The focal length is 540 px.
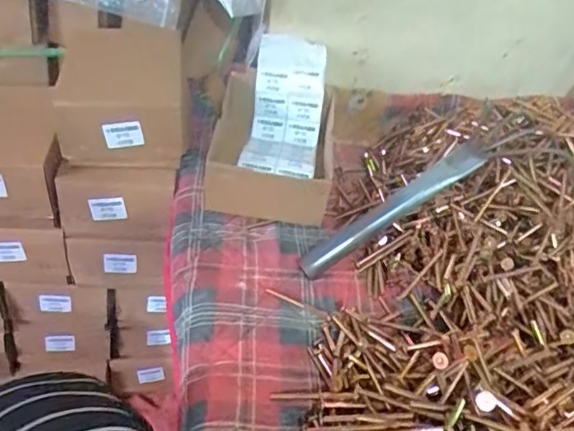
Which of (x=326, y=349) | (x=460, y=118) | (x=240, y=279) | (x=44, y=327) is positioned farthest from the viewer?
(x=44, y=327)

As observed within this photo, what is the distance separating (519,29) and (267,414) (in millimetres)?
648

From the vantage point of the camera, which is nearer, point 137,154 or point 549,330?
point 549,330

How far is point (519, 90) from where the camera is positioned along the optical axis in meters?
0.84

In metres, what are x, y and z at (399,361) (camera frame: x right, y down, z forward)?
(0.093, 0.121, 0.451)

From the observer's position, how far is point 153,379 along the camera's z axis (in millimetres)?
884

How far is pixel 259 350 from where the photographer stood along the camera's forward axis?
1.537 feet

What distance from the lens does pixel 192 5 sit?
826 mm

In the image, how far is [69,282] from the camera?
2.288ft

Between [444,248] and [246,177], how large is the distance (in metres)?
0.22

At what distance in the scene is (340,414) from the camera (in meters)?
0.42

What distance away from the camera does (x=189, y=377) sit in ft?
1.48

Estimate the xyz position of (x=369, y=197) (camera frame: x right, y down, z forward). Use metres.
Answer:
(0.100, -0.022, 0.653)

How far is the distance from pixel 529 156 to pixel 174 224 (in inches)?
15.63

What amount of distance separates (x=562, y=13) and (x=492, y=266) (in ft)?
1.42

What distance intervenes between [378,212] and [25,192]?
38.7cm

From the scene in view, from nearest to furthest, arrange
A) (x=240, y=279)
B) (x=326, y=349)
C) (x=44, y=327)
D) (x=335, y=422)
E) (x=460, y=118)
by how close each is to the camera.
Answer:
(x=335, y=422) → (x=326, y=349) → (x=240, y=279) → (x=460, y=118) → (x=44, y=327)

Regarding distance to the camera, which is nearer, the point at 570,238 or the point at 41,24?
the point at 570,238

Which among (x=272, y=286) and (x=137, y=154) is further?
(x=137, y=154)

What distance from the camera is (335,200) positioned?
25.43 inches

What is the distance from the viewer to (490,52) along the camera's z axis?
79.1 centimetres

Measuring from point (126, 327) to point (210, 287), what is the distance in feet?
1.10

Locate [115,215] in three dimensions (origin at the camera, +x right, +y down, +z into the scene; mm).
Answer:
(-200, 0, 634)
